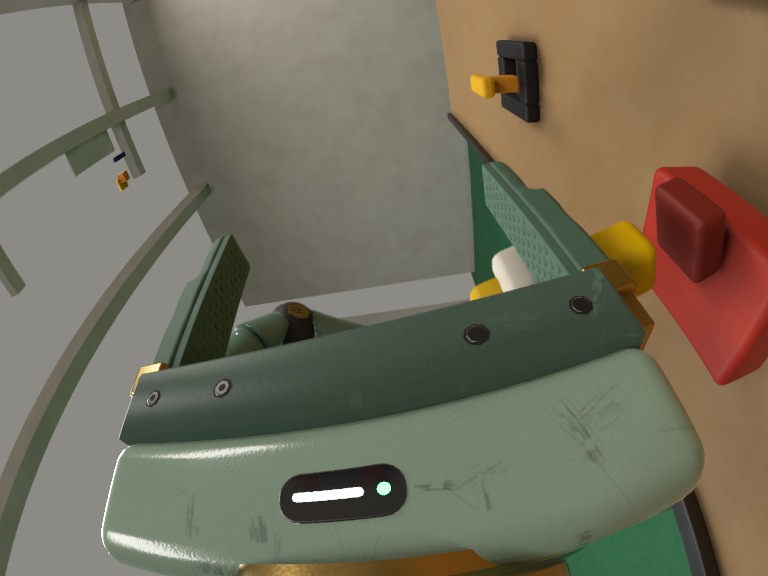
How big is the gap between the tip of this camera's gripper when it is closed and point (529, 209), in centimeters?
7.2

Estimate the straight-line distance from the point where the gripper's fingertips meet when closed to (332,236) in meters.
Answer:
5.463

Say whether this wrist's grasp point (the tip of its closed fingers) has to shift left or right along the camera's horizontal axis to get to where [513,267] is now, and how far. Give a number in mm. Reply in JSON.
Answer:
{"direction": "right", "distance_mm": 62}

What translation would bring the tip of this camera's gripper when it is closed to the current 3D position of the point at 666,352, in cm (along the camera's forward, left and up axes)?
(7.4, -24.1, -8.3)

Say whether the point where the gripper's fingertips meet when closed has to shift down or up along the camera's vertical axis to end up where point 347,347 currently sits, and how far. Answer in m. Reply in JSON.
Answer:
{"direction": "down", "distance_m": 0.042}

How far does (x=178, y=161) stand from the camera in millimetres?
4538

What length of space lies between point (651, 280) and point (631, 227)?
23 millimetres

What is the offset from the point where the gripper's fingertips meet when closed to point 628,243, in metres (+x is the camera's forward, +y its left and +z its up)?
(-0.035, -0.105, -0.014)

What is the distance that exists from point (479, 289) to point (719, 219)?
105 mm

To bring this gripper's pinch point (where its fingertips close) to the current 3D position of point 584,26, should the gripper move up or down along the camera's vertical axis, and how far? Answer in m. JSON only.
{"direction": "up", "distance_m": 0.212}

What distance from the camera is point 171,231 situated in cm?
385.3

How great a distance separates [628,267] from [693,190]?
49 mm

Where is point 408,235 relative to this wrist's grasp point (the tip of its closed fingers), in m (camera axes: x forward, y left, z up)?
(5.365, -0.393, 0.788)

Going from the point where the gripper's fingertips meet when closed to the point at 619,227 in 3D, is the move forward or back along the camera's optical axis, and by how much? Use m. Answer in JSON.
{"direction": "back", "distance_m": 0.028}

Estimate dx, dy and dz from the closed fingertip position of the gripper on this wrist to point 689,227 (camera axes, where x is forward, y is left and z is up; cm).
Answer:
(-4.8, -13.0, -0.7)

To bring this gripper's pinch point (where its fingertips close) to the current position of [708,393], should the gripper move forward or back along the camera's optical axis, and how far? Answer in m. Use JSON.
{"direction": "forward", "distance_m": 0.020}

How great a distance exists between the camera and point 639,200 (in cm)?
23.8

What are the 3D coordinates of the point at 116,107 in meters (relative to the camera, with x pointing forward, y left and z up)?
(2.915, 3.071, 2.072)

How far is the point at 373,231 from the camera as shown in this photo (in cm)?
545.8

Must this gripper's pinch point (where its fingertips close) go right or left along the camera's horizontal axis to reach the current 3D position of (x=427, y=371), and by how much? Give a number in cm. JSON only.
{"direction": "right", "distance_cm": 1.9}
